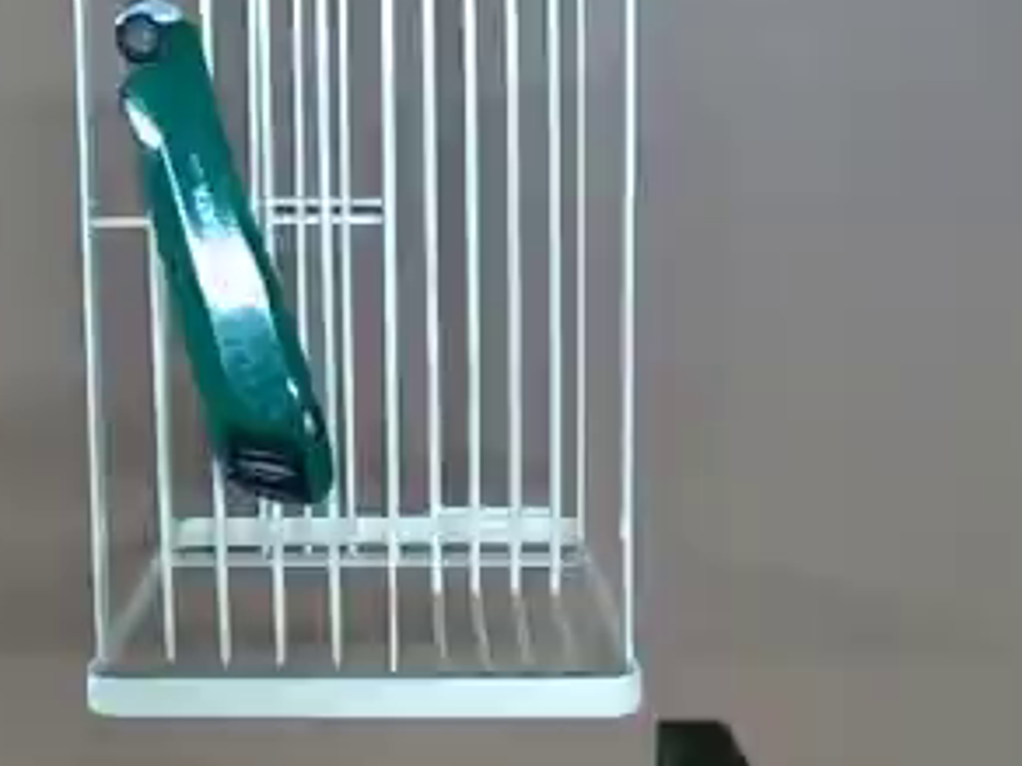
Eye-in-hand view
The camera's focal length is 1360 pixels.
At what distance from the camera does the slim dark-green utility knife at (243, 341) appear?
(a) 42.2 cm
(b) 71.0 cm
(a)

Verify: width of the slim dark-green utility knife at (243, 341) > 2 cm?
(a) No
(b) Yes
(b)

